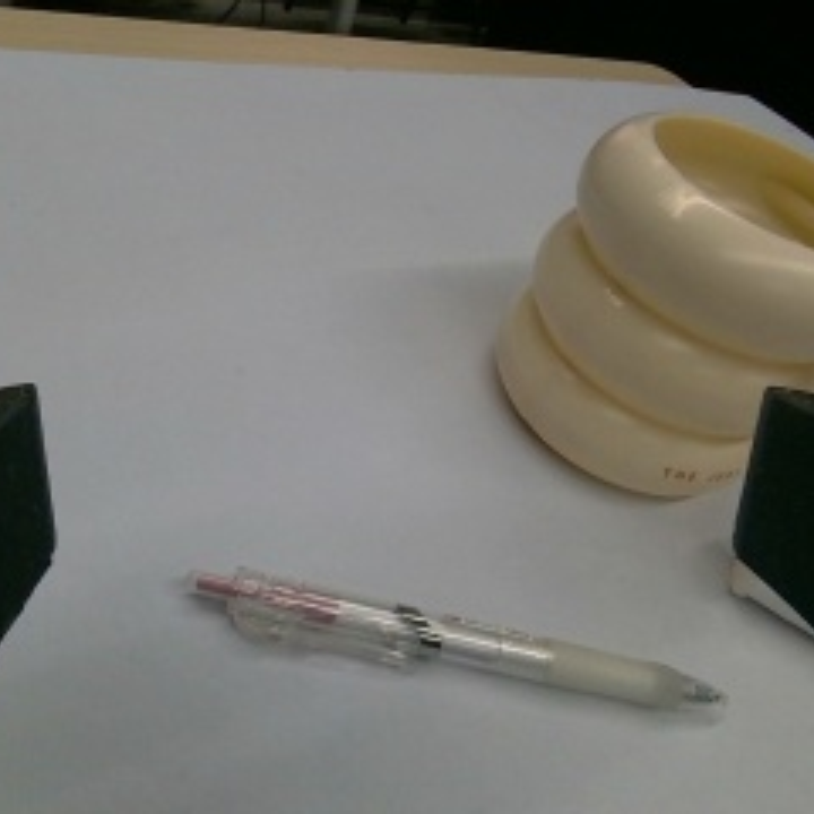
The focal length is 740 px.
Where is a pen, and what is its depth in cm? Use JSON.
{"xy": [300, 615], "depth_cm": 18.6}
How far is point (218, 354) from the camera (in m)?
0.252
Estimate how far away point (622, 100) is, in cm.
53.2
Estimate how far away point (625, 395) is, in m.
0.227
